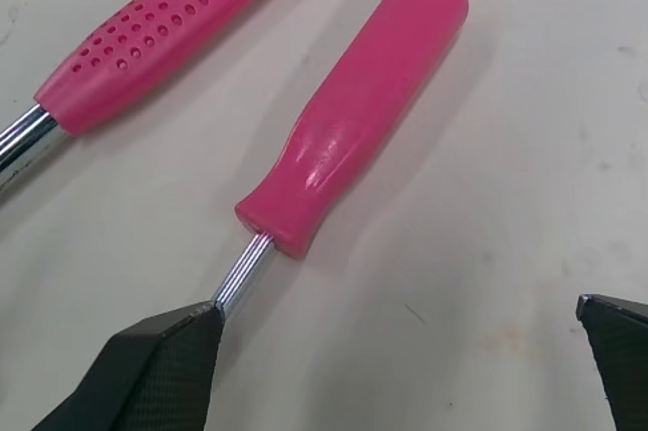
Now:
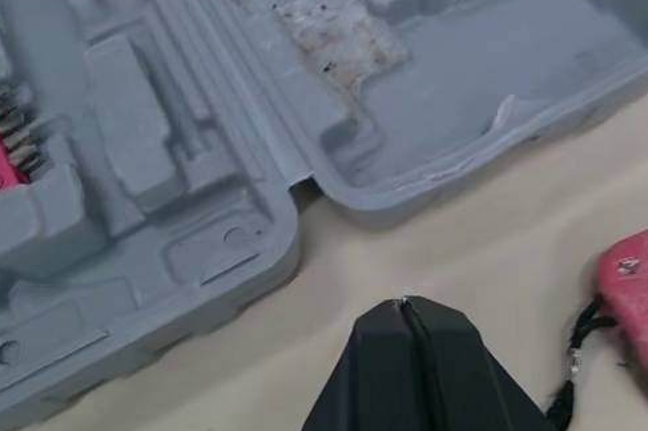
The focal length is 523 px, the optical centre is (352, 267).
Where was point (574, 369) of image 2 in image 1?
out of view
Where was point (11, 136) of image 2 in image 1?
out of view
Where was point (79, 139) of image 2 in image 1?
out of view
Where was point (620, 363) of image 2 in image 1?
out of view
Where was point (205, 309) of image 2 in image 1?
out of view
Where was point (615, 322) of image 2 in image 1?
out of view
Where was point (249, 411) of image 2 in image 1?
out of view
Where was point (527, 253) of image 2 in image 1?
out of view
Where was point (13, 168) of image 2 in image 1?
out of view
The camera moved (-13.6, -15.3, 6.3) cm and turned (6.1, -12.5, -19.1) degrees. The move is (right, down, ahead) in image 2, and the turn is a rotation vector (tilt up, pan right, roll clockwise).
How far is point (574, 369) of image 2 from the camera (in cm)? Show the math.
Same point in image 1: out of view, so can't triangulate
Estimated depth ≈ 13.5 cm
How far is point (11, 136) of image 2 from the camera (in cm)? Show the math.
Same point in image 1: out of view, so can't triangulate
Estimated depth ≈ 16.7 cm
